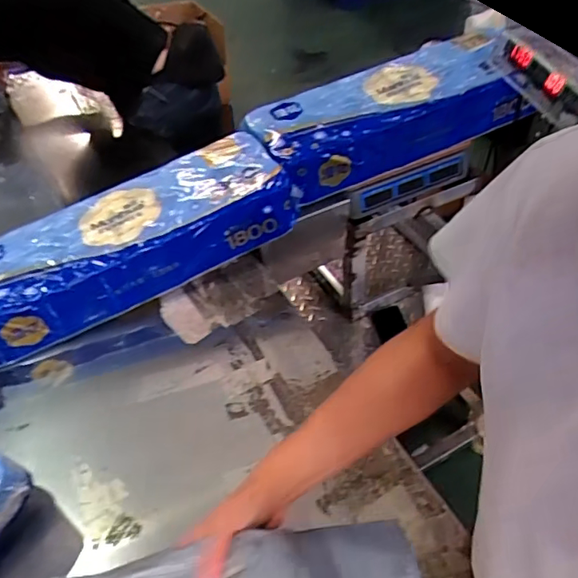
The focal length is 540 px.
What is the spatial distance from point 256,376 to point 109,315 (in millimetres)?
290

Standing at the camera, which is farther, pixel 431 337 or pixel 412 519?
pixel 412 519

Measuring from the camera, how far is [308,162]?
1013mm

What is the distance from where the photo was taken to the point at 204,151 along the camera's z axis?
1.04m

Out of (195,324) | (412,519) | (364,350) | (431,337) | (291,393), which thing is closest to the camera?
(431,337)

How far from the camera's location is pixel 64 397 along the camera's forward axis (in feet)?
2.94

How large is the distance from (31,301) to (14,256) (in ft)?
0.40

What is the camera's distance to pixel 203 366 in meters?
0.90

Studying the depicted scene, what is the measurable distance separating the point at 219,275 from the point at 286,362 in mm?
257

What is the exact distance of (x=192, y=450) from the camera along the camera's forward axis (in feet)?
2.61

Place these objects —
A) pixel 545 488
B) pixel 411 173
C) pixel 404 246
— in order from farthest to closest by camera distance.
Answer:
pixel 404 246 > pixel 411 173 > pixel 545 488

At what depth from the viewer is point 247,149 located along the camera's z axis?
3.390ft

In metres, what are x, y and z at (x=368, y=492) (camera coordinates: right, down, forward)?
(0.109, 0.279, 0.737)

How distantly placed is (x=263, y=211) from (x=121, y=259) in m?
0.26

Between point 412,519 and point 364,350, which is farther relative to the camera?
point 364,350

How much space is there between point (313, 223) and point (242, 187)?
0.682 feet

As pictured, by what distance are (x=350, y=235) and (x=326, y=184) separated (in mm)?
148

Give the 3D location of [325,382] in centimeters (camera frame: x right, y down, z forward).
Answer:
(5.8, 15.1, 86.8)

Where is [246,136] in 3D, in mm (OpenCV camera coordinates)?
(-83, -297, 1054)

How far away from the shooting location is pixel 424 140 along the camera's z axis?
43.80 inches

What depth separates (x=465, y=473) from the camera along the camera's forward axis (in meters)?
1.58

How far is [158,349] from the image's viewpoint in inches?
39.71

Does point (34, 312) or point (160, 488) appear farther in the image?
point (34, 312)
